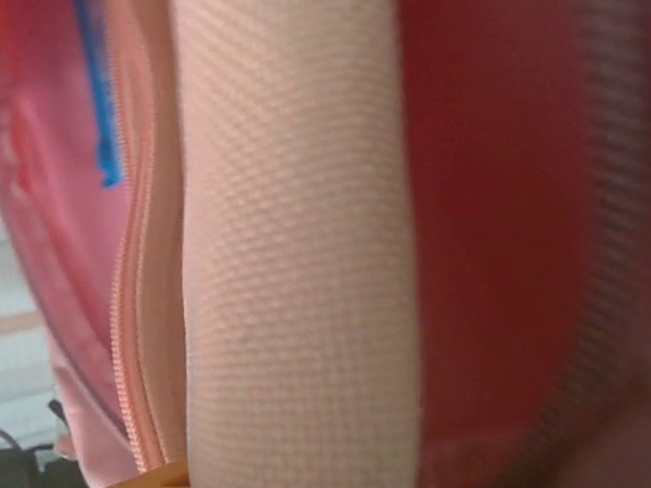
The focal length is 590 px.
tool tip to the pale pink woven strap at 294,206 ... 5.6 cm.
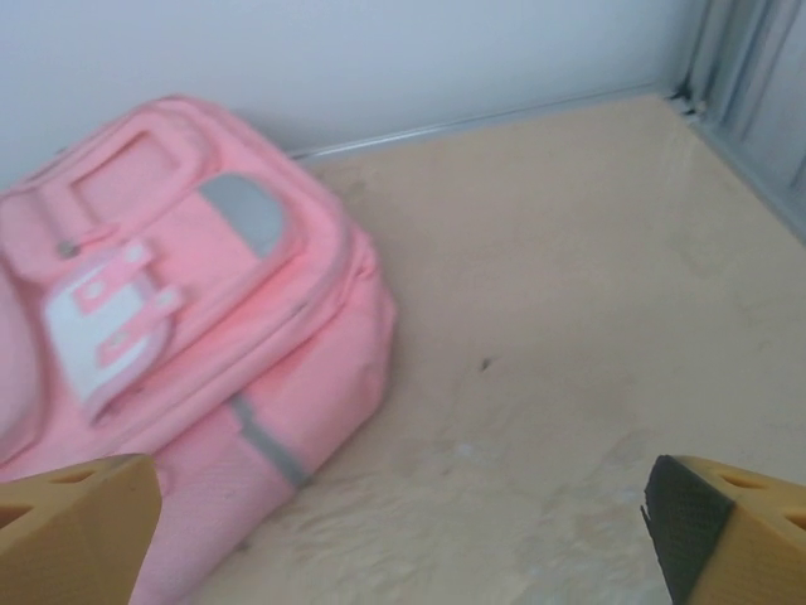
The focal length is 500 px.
tool tip to the bag at 164,340 ... 21.5 cm.
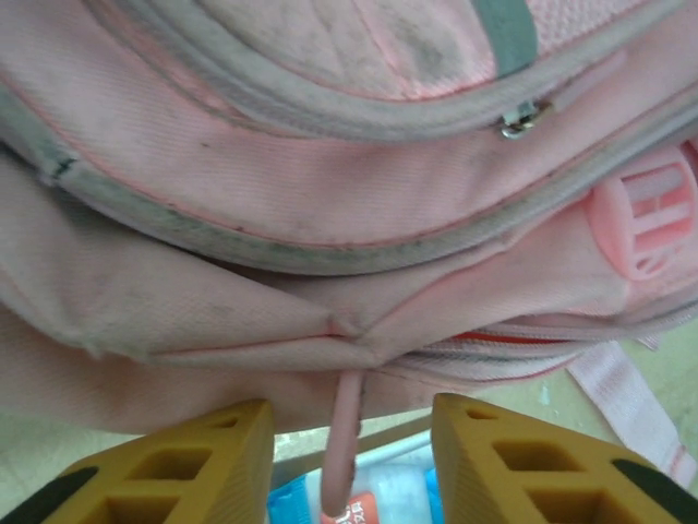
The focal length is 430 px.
tool tip to the bag at 327,187 ... 5.0 cm.
